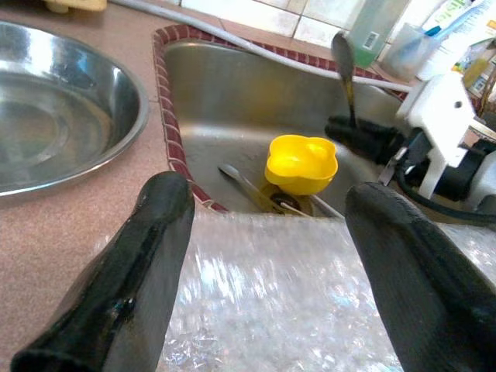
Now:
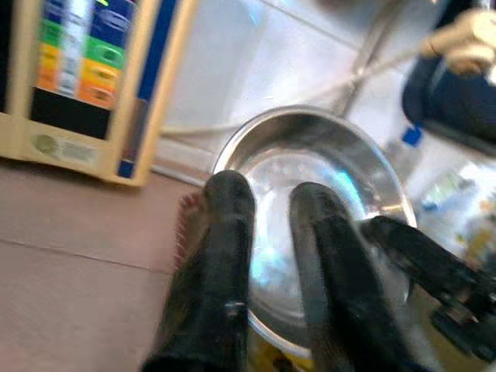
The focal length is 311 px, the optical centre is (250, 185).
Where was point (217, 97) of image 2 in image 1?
out of view
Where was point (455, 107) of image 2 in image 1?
out of view
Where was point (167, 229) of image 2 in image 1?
[142, 60]
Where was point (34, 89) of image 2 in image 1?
out of view
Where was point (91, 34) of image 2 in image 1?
out of view
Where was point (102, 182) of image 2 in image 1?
[49, 10]
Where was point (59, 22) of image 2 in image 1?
out of view
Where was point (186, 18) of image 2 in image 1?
out of view
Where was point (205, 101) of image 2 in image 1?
out of view
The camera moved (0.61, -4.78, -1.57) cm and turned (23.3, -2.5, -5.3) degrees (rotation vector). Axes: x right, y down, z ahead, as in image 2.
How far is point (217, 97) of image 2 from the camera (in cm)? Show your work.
In image 1: out of view, so can't triangulate
Depth by eye ≈ 48.5 cm
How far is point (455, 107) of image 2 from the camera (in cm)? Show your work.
In image 1: out of view, so can't triangulate
Depth by eye ≈ 51.4 cm
